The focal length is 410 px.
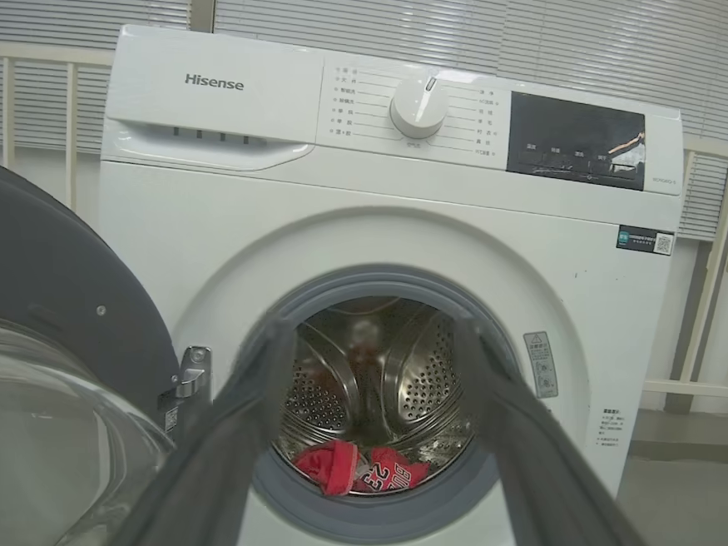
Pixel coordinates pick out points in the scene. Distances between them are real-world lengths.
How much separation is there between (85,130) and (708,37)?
190.7 centimetres

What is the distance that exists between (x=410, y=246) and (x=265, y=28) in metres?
1.108

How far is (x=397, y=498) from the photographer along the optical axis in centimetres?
51.5

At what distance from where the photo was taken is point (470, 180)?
16.33 inches

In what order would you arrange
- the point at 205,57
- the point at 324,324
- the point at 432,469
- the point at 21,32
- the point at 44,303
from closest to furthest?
1. the point at 44,303
2. the point at 205,57
3. the point at 432,469
4. the point at 324,324
5. the point at 21,32

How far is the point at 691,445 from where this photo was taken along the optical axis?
1344mm

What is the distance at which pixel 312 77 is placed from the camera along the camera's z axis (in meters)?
0.406

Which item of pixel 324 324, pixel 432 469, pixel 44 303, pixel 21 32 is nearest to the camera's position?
pixel 44 303

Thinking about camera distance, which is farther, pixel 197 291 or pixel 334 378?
pixel 334 378

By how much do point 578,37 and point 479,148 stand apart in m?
1.178

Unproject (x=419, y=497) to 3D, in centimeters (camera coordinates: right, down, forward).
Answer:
(7.3, 29.3, 50.8)

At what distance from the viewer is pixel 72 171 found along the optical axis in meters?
1.090

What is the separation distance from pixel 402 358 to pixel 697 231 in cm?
134.3

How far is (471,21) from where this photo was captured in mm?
1246

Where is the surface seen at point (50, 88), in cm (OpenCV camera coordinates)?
(-81.8, -48.2, 106.6)

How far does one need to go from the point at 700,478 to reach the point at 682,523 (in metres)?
0.346

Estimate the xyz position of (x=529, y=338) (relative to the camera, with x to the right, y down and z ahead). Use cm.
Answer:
(19.0, 7.6, 45.3)

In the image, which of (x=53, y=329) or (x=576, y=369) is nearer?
(x=53, y=329)

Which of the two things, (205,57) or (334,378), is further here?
(334,378)

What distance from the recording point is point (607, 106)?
1.394ft

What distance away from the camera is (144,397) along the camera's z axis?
34.8 centimetres

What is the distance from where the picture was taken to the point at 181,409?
0.400m

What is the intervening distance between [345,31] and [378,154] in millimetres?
1031
